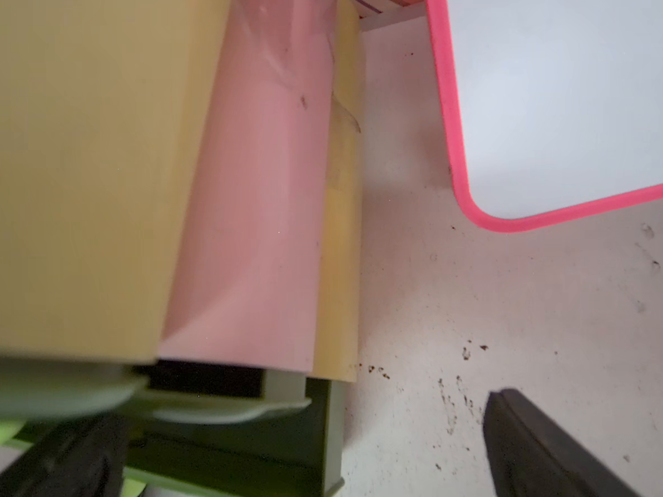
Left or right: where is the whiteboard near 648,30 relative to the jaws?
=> right
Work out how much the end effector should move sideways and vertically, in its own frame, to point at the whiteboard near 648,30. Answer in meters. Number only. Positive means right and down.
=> [0.101, -0.080]
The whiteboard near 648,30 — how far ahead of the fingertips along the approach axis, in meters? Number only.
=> 0.061
